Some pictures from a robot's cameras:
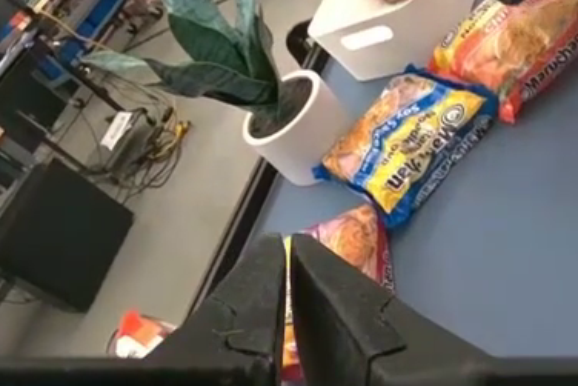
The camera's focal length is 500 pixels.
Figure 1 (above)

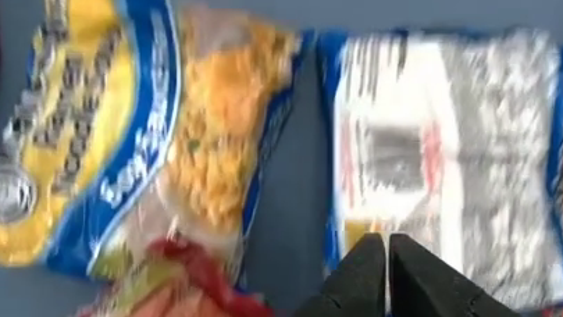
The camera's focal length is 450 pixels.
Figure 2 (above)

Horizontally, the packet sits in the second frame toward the left.
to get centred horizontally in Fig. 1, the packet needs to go left.
